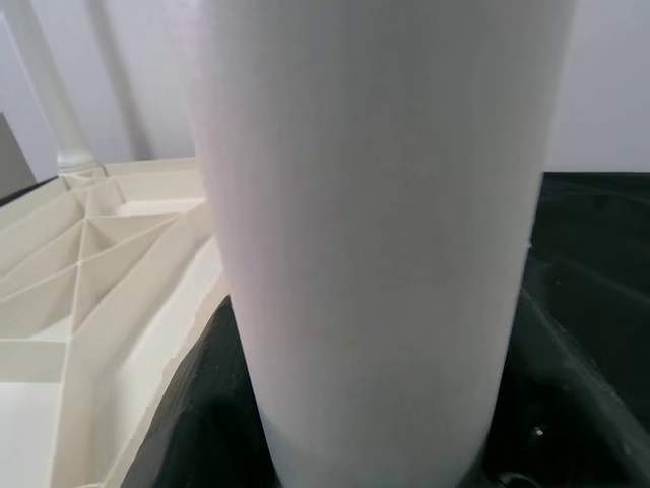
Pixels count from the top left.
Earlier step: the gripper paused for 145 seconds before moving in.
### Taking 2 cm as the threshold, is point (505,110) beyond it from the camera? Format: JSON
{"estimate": true}

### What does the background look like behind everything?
It is a plain, pale wall with a slightly lilac-grey tint.

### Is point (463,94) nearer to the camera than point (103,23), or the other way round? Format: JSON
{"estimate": "point (463,94)"}

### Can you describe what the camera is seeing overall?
A smooth, whitish tapered object fills the middle of the view, very close to the camera. To the left is a cream-coloured piece with raised ribs and a pale pole rising from its far end. Dark, shiny material lies around them, with a pale wall behind.

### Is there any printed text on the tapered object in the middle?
No, the part of it in view is plain.

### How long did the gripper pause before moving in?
145 seconds

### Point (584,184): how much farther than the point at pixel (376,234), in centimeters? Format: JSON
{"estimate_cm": 37.5}

